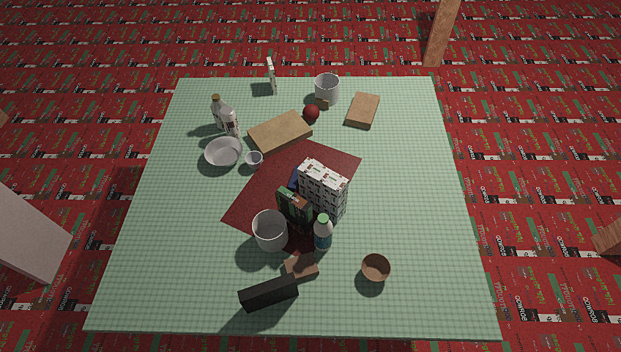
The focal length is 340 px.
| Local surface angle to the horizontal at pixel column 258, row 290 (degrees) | 0 |
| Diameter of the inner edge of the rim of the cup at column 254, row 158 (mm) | 56 |
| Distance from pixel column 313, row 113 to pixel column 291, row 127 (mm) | 99 |
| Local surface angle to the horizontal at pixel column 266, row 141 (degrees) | 0 |
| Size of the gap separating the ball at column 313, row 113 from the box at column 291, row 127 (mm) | 10 |
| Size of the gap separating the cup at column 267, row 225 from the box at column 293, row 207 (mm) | 12 |
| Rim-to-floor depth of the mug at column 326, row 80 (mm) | 89 |
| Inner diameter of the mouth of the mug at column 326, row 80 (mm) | 95 |
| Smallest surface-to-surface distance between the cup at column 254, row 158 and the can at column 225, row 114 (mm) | 116 |
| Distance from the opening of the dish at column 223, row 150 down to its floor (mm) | 35 |
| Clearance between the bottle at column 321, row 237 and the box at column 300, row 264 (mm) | 22 |
